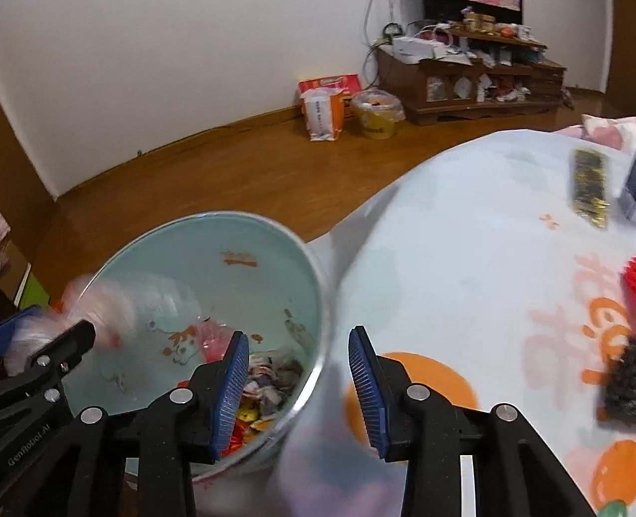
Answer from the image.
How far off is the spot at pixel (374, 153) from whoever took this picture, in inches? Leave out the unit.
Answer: 56
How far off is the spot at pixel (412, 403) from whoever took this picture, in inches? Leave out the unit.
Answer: 3
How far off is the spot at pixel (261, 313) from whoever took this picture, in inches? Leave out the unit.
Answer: 13
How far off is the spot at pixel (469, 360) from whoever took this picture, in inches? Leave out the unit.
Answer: 5
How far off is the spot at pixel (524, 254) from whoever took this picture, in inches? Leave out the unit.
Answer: 7
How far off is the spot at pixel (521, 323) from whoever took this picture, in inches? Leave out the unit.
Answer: 6
